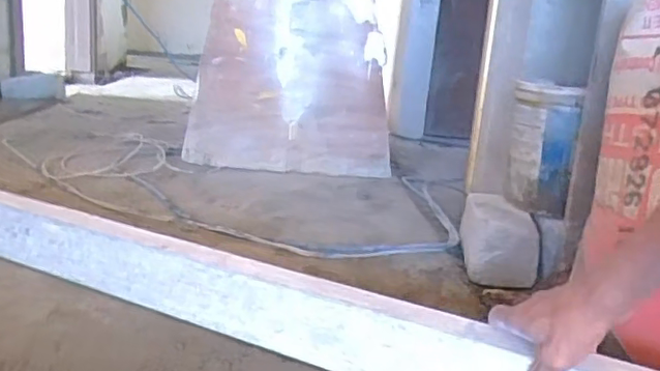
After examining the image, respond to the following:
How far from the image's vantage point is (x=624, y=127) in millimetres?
702

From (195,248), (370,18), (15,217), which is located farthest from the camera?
(370,18)

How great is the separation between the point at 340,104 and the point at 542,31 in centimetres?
54.1

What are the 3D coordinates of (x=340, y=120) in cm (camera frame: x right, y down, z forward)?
(2.7, -15.9, 150.5)

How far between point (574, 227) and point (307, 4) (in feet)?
2.766

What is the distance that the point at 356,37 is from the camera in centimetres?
147.0

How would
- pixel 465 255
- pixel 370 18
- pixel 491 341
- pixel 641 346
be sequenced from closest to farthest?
pixel 491 341
pixel 641 346
pixel 465 255
pixel 370 18

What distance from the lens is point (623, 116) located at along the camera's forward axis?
70.9cm

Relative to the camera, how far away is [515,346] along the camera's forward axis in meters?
0.541

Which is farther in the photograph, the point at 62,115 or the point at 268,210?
the point at 62,115

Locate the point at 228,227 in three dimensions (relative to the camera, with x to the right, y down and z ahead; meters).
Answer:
(-0.173, 0.071, 1.039)

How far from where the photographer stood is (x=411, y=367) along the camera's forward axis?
0.584 meters

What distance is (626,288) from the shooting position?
442 mm

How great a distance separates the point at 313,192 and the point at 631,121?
733mm

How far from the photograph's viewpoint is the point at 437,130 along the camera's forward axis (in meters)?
2.498

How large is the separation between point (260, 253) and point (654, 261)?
2.090 feet

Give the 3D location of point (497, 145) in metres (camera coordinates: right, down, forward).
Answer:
(0.341, -0.081, 1.250)

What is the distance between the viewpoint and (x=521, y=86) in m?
1.009

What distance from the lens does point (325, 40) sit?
147.1 cm

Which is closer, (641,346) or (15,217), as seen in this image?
(641,346)

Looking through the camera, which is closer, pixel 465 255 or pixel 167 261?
pixel 167 261

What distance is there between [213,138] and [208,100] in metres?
0.094

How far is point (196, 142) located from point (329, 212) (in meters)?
0.477
